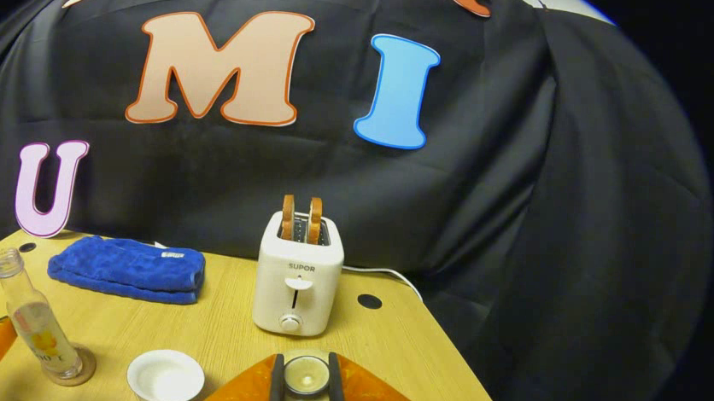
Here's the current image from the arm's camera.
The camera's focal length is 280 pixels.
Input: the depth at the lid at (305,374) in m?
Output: 0.11 meters
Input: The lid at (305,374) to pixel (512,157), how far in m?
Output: 0.70 meters
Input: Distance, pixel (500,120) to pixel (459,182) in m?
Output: 0.22 meters
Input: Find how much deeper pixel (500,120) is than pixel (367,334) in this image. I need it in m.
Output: 0.17 meters
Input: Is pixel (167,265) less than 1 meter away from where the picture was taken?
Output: yes
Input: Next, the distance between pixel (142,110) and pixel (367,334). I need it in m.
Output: 0.70 meters
